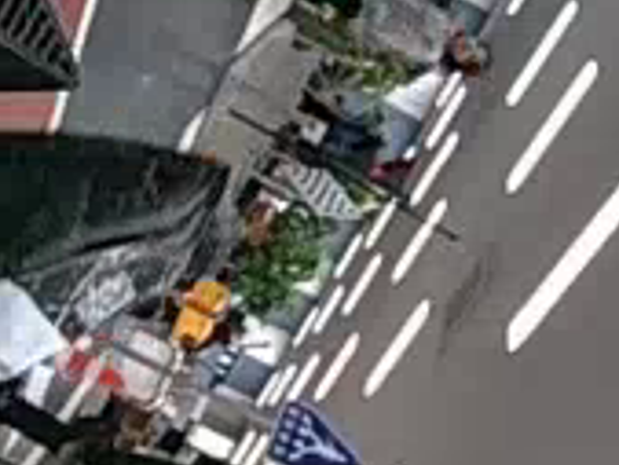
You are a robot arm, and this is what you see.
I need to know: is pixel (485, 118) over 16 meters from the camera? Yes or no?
no
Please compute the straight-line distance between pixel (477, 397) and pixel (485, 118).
Pixel (477, 397) and pixel (485, 118) are 3.59 meters apart.
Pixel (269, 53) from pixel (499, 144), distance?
The segment joining pixel (269, 53) and pixel (499, 144) has a length of 2.25 meters.
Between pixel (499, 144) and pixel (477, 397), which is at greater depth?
Out of pixel (499, 144) and pixel (477, 397), the one further from the camera is pixel (499, 144).
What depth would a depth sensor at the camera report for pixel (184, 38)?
The range from the camera to pixel (184, 38) is 4.80 meters.
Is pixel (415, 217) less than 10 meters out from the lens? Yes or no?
yes
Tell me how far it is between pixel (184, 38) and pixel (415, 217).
The vector from pixel (184, 38) to pixel (415, 217) has a length of 3.72 meters.
